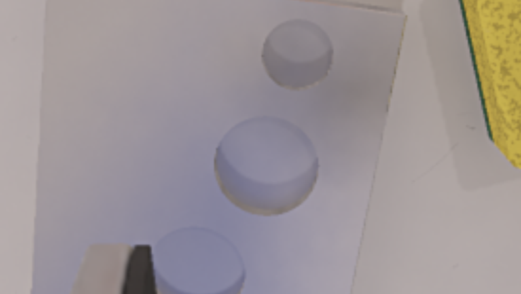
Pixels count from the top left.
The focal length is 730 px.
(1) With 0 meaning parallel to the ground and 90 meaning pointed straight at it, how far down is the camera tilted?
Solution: 73 deg
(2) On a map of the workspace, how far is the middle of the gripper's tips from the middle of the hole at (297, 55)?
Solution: 2.6 cm
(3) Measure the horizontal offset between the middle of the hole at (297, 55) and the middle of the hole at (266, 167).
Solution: 3.4 cm
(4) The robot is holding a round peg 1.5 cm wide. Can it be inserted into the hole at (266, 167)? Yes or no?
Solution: yes
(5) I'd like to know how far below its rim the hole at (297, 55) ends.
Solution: 0.4 cm
